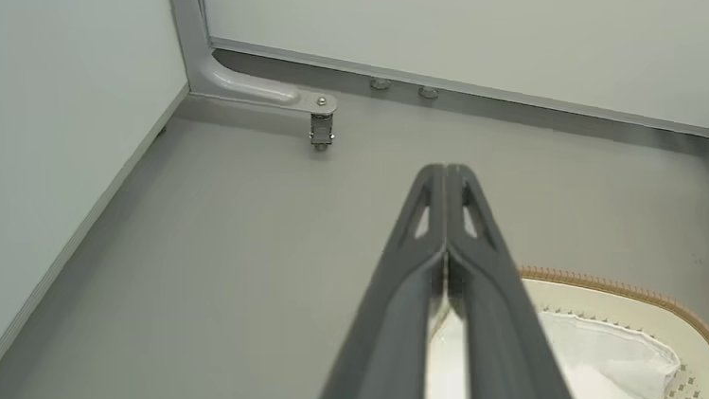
Is point (390,297) out past 40 mm from the camera? Yes
What's the camera's distance to point (26,234)? 448 mm
farther from camera: point (315,17) or point (583,122)? Point (583,122)
